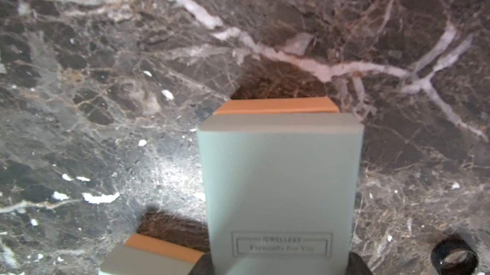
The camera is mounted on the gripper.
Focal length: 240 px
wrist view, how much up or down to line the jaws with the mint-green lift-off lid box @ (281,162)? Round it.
Up by 2 in
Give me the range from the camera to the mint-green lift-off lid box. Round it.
3 in
